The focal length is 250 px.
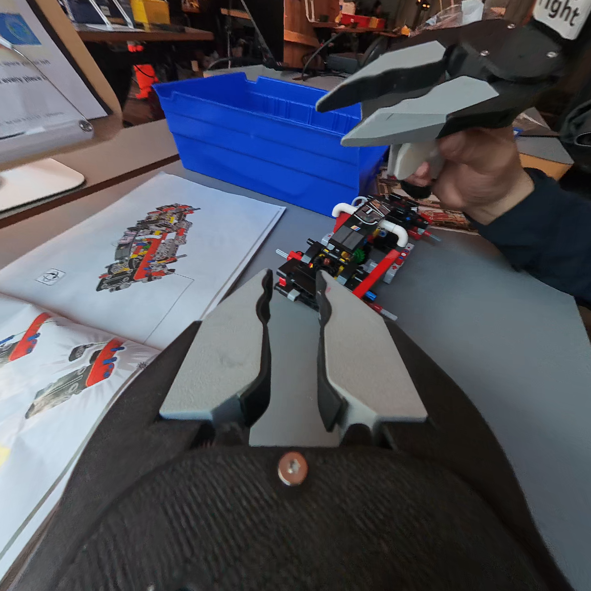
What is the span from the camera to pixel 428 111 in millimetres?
153

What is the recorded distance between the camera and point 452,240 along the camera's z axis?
0.338 m

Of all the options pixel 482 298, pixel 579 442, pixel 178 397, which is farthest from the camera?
pixel 482 298

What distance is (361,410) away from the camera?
65 millimetres

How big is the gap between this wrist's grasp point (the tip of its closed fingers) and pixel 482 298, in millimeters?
234

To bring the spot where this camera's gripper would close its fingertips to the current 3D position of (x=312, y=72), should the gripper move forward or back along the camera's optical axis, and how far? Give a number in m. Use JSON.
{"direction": "forward", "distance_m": 0.546}

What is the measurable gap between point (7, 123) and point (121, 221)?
4.65 inches

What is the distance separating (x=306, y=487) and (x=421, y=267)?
0.294 metres

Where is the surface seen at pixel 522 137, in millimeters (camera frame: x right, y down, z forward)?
(441, -308, 483)

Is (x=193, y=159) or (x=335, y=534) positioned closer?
(x=335, y=534)

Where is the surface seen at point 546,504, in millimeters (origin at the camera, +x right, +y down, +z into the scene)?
(153, 128, 152)

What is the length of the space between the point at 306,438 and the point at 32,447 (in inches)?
5.66

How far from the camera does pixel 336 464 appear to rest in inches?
1.99

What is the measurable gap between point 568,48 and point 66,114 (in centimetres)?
44.7

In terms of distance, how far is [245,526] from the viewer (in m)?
0.042

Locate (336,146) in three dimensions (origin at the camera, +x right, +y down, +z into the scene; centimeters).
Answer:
(4.5, -16.4, 27.2)

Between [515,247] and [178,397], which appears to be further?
[515,247]

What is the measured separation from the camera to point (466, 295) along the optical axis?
268mm

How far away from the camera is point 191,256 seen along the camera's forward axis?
259 mm

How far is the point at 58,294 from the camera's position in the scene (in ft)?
0.687

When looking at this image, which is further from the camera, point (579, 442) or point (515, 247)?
point (515, 247)

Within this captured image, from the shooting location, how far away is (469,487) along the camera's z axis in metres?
0.051

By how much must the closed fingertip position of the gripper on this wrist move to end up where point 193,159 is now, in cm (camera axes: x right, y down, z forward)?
(-15.5, -19.0, 22.3)

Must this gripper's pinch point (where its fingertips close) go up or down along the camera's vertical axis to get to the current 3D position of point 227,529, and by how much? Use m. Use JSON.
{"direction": "down", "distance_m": 0.055}

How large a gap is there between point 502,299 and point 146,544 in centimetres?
34.0

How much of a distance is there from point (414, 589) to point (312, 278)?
0.169 metres

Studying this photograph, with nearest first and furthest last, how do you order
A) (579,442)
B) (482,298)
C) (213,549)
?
(213,549)
(579,442)
(482,298)
